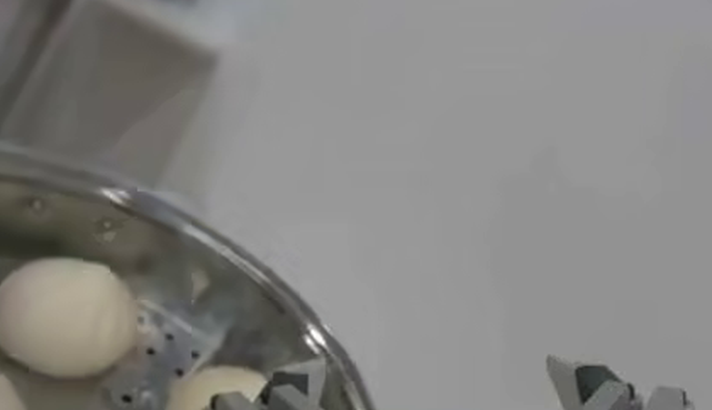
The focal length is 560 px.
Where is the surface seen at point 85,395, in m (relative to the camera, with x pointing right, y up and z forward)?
(-0.155, -0.110, 0.330)

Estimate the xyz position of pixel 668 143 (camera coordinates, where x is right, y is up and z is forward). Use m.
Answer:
(0.297, 0.059, 0.506)

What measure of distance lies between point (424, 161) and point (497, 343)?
23.4 cm

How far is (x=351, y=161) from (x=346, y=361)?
1.263ft

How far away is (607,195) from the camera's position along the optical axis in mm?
528

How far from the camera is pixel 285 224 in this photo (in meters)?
0.74

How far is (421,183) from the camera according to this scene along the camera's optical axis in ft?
2.19

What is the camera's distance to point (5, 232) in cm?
36.3

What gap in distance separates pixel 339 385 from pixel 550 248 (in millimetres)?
294

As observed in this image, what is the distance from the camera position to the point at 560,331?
1.709ft

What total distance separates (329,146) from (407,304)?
0.762 ft

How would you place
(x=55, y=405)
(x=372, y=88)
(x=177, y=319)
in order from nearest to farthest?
(x=55, y=405) < (x=177, y=319) < (x=372, y=88)

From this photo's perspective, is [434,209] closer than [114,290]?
No

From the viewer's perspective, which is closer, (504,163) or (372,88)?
(504,163)

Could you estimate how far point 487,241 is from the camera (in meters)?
0.60

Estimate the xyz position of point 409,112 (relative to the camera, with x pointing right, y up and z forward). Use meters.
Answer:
(0.068, 0.114, 0.703)

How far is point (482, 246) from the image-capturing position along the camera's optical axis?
59.9 centimetres

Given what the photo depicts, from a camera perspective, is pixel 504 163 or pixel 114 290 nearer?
pixel 114 290

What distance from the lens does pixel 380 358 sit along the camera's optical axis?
64.2 centimetres

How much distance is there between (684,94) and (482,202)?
22.6cm

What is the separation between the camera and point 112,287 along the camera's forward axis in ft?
1.15

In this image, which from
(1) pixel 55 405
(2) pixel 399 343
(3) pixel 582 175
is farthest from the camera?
(2) pixel 399 343

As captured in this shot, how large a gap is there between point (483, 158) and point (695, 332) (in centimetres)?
28.4
